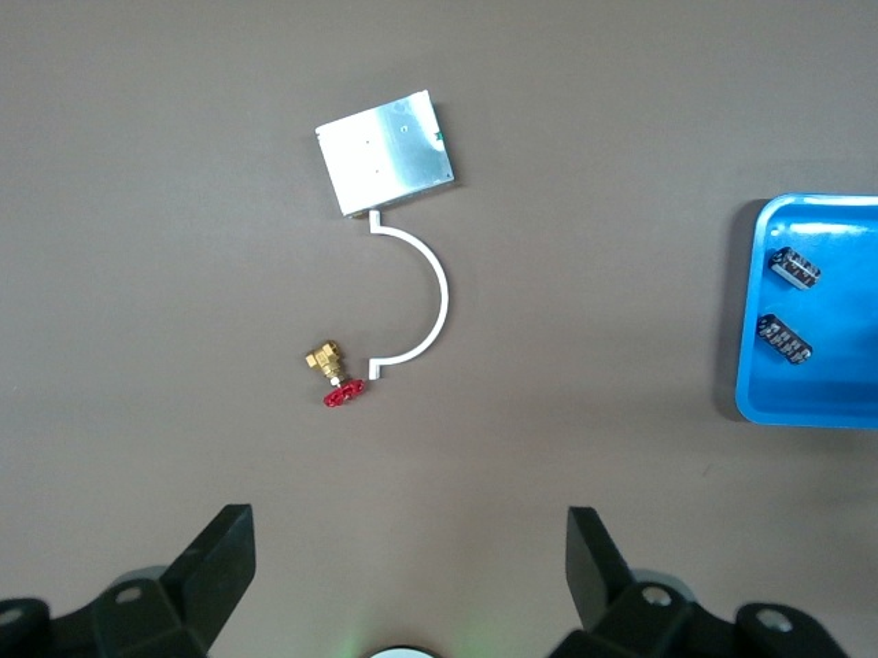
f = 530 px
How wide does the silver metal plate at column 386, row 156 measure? approximately 5.0 in
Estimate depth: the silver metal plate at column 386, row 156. approximately 22.8 in
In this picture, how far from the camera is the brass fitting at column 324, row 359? approximately 24.9 in
